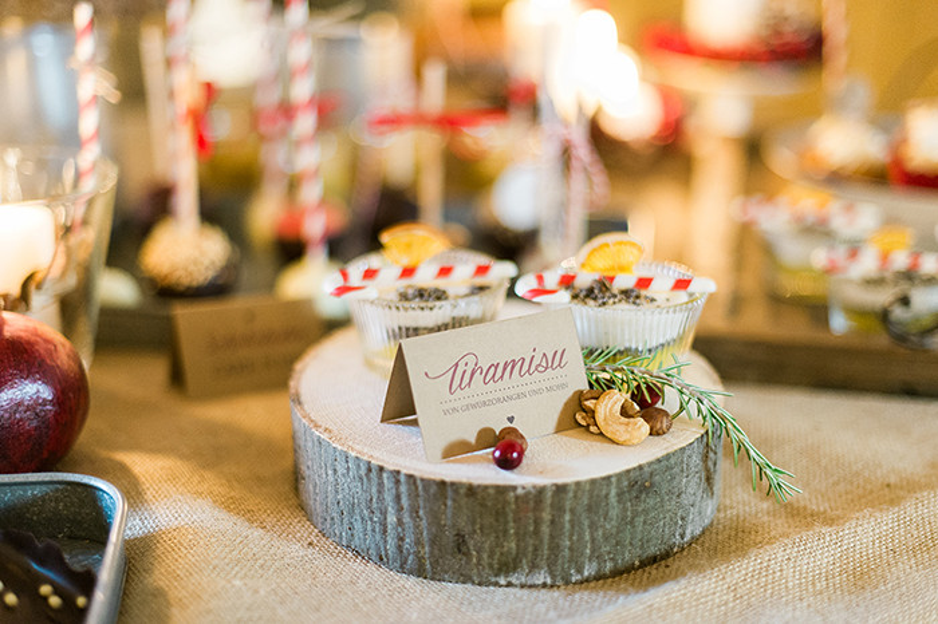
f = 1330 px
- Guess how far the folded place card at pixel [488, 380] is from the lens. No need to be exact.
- That's 59 cm.
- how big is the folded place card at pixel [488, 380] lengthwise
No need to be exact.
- About 9 cm.
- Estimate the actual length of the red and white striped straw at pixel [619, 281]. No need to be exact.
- Roughly 10 cm.
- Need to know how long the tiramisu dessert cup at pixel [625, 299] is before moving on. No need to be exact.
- Estimated 8 cm.
